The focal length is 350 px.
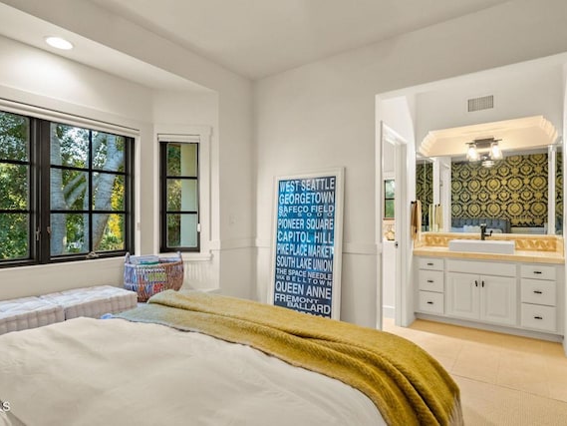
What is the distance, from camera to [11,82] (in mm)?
2404

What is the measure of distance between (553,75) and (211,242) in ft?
12.5

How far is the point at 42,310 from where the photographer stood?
214 cm

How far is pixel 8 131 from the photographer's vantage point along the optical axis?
8.20 ft

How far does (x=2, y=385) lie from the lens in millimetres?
1133

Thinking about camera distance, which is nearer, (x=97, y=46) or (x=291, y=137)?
(x=97, y=46)

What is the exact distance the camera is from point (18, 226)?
8.32 feet

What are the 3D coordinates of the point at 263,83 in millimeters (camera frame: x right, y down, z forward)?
(-212, -1380, 3713)

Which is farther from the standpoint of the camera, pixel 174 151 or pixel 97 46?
pixel 174 151

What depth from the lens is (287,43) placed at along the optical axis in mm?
2974

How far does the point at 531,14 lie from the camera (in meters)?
2.34

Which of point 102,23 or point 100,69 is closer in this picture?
point 102,23

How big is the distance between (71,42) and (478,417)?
364 centimetres

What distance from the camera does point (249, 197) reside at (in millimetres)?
3766

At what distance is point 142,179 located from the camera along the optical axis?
327 centimetres

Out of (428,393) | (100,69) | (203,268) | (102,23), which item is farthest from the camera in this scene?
(203,268)

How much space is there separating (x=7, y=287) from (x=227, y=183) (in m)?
1.91

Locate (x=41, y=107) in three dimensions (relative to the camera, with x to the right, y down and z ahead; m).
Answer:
(-1.77, -0.77, 2.56)

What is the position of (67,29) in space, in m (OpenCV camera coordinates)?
(-1.41, -1.19, 2.28)

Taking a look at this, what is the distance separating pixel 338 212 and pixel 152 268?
1.65 meters

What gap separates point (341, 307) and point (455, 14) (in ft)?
8.16

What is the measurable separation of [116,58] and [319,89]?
5.69ft

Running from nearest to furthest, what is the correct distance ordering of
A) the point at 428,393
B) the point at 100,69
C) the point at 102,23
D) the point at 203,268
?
the point at 428,393
the point at 102,23
the point at 100,69
the point at 203,268
